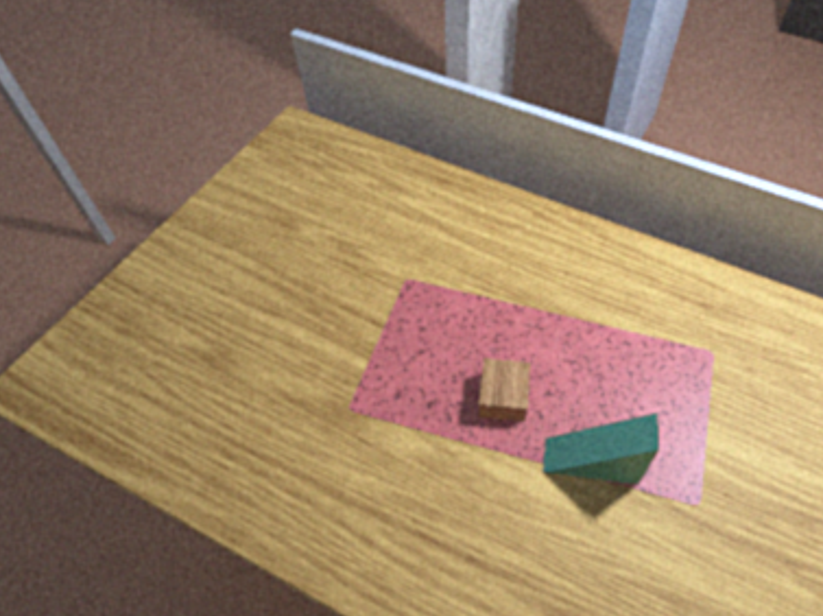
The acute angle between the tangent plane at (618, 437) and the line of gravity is 49 degrees.
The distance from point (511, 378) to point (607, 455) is 190 millimetres.
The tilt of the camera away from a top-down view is 36 degrees.
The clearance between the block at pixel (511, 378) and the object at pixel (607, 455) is 40 millimetres.
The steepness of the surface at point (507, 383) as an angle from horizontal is 0 degrees.
